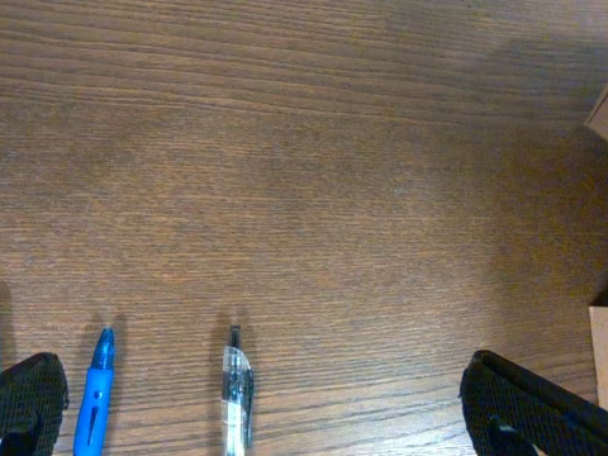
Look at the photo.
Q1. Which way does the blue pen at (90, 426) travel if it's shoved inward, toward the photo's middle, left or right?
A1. Right.

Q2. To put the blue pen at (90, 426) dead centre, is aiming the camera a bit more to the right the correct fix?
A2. No.

